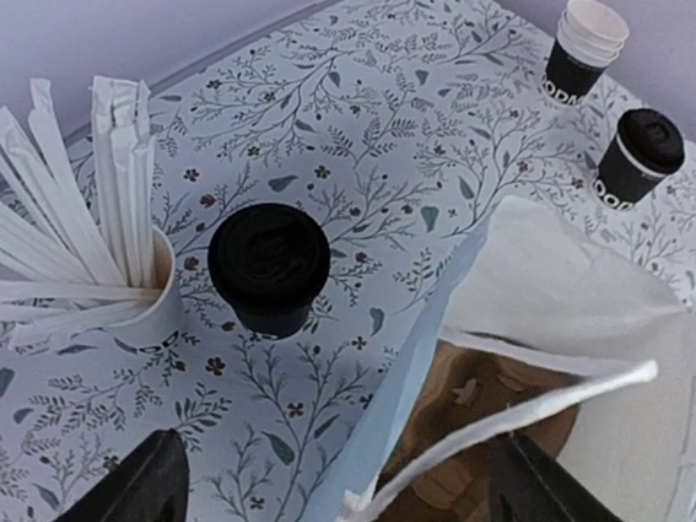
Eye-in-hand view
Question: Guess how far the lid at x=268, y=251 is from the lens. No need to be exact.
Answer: 34 centimeters

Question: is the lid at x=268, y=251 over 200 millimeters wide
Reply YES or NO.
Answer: NO

